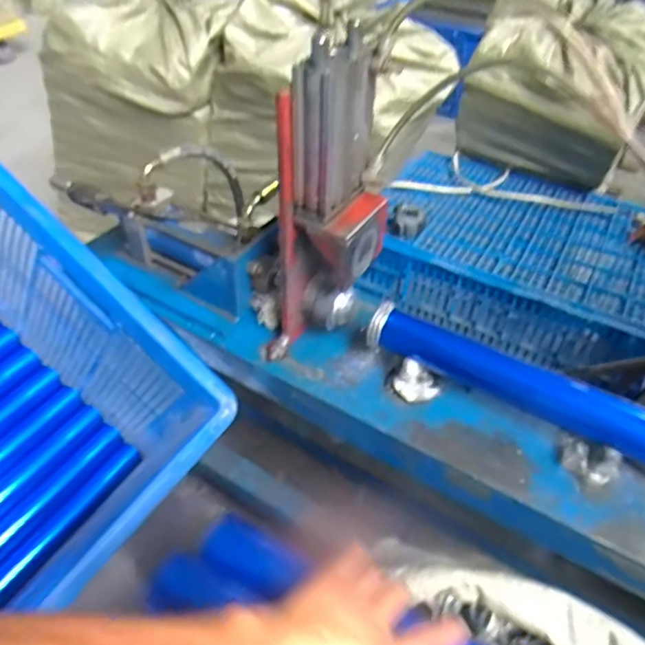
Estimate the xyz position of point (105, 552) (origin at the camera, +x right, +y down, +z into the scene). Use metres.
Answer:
(-0.242, 0.256, 0.588)

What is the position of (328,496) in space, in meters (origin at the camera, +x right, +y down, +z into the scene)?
(0.012, 0.356, 1.077)

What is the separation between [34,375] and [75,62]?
605 millimetres

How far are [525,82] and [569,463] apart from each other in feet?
2.744

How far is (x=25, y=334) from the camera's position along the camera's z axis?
974 mm

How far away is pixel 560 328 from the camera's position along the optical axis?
0.965 m

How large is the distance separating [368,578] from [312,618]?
0.067 m

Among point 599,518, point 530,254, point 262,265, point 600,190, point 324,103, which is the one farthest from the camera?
point 600,190

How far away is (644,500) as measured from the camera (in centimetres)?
53.6

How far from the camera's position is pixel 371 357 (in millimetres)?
664

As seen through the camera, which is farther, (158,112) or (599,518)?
(158,112)

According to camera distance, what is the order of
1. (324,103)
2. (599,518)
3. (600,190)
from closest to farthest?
(324,103) → (599,518) → (600,190)

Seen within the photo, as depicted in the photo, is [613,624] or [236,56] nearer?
[613,624]

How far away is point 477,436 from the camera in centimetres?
58.9

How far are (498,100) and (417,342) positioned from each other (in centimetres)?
73.8

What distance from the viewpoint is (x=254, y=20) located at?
3.311 feet

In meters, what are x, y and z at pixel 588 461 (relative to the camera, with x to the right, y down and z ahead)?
(0.277, 0.145, 0.548)

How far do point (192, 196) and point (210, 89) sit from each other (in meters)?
0.291

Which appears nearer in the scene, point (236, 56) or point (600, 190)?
point (236, 56)

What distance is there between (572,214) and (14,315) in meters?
1.140

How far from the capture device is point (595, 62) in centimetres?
102.6

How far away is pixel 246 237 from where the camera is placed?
0.646 meters

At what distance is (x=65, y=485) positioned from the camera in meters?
0.923
